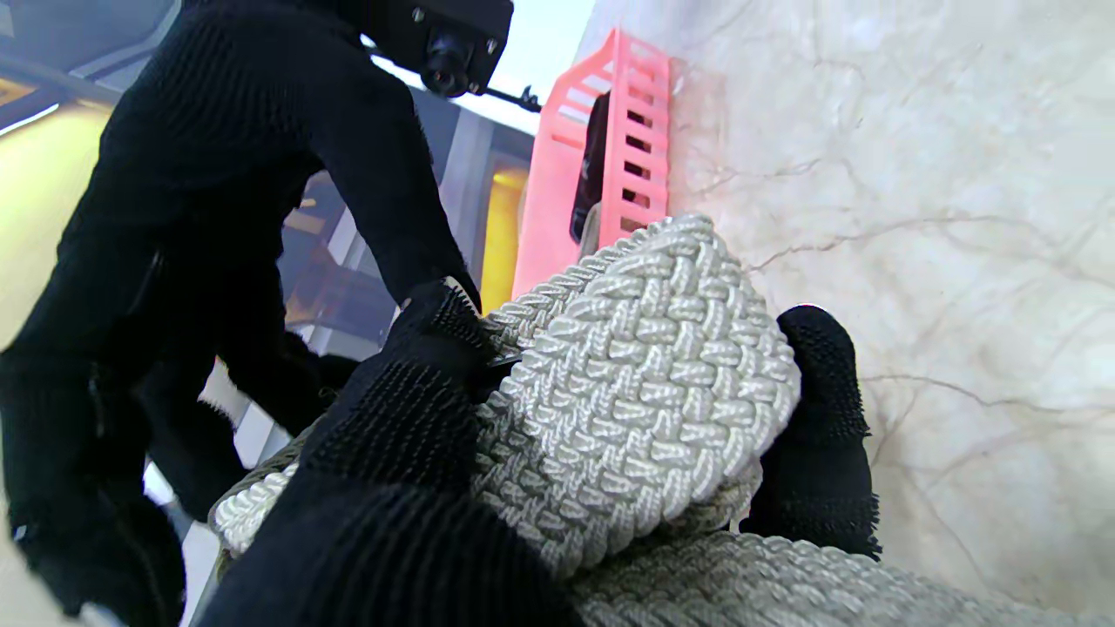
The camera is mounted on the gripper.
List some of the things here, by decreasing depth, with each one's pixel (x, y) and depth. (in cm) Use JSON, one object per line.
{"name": "black object", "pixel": [589, 192], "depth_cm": 40.6}
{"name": "pink plastic basket", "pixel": [636, 73], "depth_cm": 37.7}
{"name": "black object", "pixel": [456, 47], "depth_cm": 17.6}

